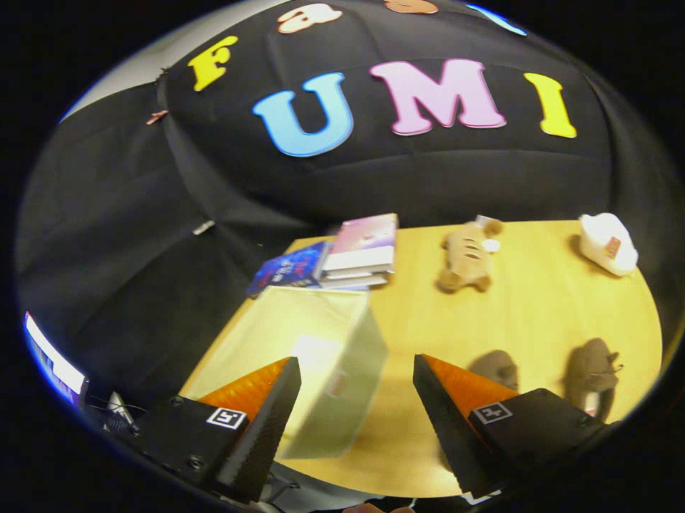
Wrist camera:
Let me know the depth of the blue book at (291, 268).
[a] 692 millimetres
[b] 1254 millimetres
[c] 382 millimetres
[a] 692 millimetres
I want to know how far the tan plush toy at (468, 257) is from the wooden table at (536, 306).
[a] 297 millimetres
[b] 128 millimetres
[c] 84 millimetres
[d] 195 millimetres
[d] 195 millimetres
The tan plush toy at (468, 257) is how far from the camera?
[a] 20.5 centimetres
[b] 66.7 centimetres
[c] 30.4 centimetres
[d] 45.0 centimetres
[d] 45.0 centimetres
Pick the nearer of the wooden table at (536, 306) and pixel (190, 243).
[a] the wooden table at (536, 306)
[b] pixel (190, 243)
[a] the wooden table at (536, 306)
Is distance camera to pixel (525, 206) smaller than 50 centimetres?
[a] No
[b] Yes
[a] No
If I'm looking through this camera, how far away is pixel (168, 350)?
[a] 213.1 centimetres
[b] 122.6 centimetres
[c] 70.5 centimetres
[c] 70.5 centimetres
